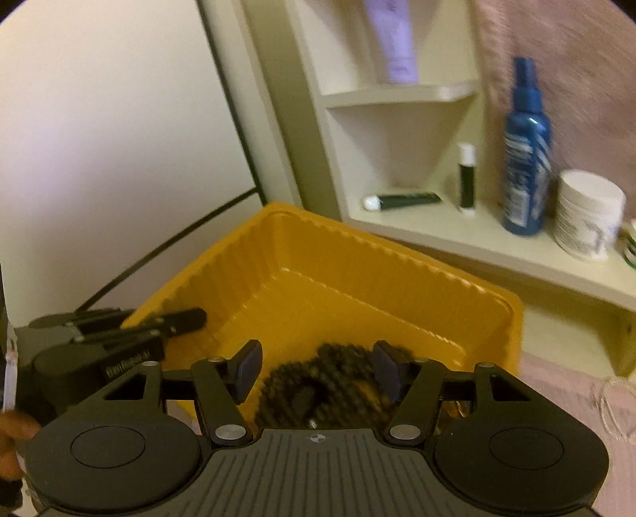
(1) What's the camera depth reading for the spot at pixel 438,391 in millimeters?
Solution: 72
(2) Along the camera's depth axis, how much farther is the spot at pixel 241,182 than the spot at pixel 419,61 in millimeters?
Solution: 213
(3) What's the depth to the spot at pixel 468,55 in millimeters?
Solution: 194
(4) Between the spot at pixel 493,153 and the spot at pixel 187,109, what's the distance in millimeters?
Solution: 385
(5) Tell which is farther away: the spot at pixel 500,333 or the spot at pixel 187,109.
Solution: spot at pixel 187,109
